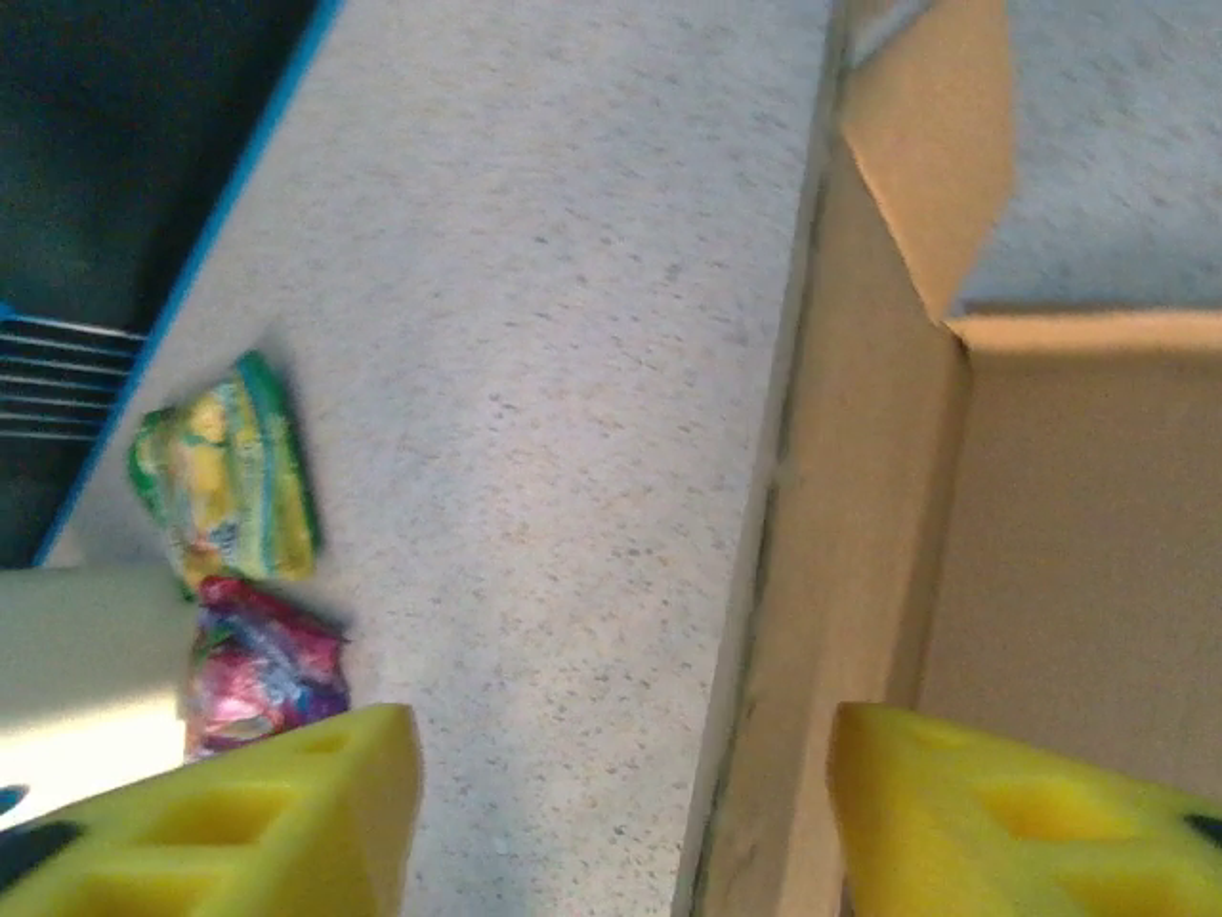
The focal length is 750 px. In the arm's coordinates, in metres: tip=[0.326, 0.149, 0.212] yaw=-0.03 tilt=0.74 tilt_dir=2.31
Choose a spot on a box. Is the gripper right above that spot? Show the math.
Box: pixel (995, 524)
Where the gripper would land: (925, 584)
Offset right in the image ~ 0.021 m
Offset up in the image ~ 0.020 m
Image right, in the arm's axes = (cos(yaw), sin(yaw)) = (cos(-0.03), sin(-0.03)) = (1.000, -0.030)
Image up, in the arm's axes = (-sin(yaw), cos(yaw)) = (0.030, 1.000)
Move = offset right * image right + offset up * image up = 0.021 * (1.000, -0.030) + 0.020 * (0.030, 1.000) = (0.022, 0.019) m
Goal = tip + move = (0.326, 0.149) + (0.022, 0.019) = (0.348, 0.168) m
Length of the move = sqrt(0.022**2 + 0.019**2) = 0.029 m
Lined up (within 0.02 m)? 0.029 >= 0.02, so no
